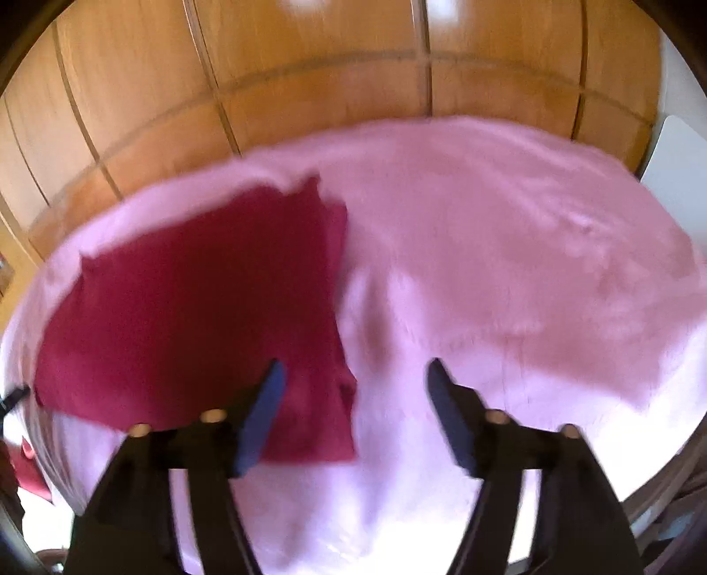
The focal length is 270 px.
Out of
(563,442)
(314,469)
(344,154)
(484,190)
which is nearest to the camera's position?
(563,442)

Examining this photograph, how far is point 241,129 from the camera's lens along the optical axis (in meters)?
0.44

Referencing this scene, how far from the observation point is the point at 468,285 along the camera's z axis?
0.21 m

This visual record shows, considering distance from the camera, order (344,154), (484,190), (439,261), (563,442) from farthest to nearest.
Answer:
1. (344,154)
2. (484,190)
3. (439,261)
4. (563,442)

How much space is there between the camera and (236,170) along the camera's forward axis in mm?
390

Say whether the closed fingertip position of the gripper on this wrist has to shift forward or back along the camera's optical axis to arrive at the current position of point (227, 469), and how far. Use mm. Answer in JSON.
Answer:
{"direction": "back", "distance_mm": 72}

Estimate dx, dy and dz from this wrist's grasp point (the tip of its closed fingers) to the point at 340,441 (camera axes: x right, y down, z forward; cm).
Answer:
(-1.0, 5.5, 2.5)

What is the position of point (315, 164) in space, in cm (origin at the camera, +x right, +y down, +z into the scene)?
(-5.7, -19.0, 35.7)

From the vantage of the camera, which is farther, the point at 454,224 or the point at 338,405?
the point at 454,224

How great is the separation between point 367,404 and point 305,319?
0.264 feet

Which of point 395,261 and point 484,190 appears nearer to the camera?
point 395,261

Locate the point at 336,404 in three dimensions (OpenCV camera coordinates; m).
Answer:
(-0.011, 0.070, 0.167)

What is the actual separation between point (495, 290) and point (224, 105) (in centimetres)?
55.1

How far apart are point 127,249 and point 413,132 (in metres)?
0.51

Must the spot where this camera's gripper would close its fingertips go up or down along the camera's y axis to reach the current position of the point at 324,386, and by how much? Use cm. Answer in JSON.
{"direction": "down", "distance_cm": 2.4}

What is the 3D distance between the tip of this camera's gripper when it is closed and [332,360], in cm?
5.9

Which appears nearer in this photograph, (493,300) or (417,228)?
(493,300)

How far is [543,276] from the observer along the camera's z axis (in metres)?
0.21

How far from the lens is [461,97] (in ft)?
1.28

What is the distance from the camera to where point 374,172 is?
1.085 feet

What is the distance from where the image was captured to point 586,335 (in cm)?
17.2

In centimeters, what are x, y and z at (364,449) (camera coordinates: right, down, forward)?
(0.6, 9.8, 15.5)

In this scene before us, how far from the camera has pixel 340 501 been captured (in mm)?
135

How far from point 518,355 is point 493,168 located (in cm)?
27.9

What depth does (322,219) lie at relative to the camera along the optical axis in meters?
0.27

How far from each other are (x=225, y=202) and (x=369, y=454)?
33.8 cm

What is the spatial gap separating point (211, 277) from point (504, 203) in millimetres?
336
